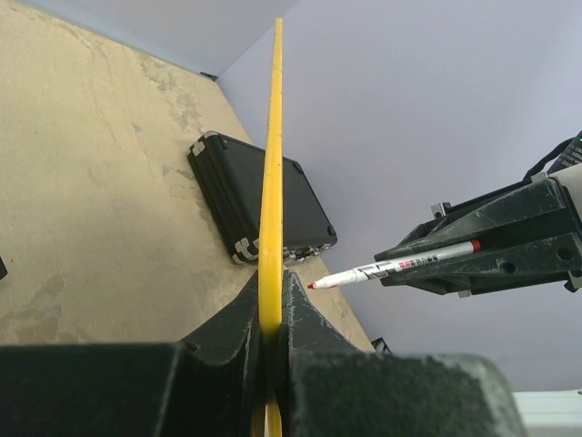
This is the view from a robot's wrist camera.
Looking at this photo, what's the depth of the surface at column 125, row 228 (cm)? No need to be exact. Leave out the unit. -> 39
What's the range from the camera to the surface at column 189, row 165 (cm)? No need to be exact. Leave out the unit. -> 56
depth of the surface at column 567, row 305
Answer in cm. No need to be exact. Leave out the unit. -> 65
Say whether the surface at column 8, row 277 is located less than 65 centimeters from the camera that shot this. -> Yes.
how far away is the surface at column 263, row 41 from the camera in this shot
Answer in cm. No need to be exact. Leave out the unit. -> 83
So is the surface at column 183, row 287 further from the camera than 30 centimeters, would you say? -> Yes.
